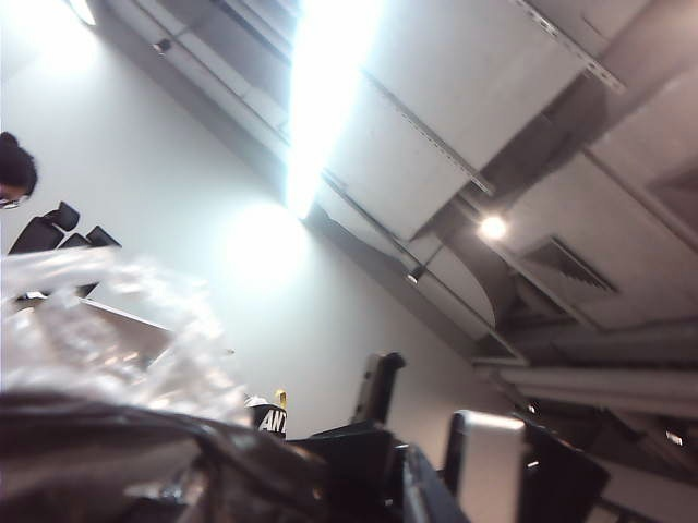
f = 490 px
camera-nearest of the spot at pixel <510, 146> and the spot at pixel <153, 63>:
the spot at pixel <510, 146>
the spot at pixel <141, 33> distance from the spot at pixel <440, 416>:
4.9 m
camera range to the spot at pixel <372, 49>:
2.6 m
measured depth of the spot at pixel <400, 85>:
2.7 m
